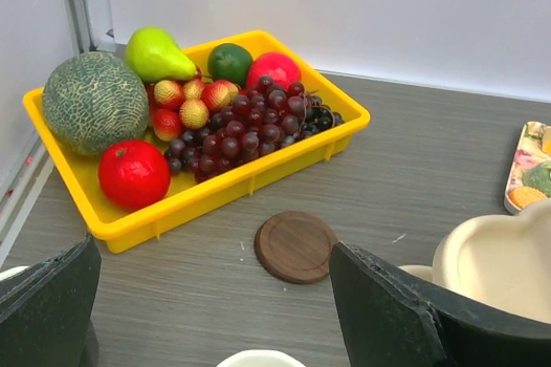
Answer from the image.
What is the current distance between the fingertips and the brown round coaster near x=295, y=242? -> The brown round coaster near x=295, y=242 is located 30.6 cm from the end effector's fingertips.
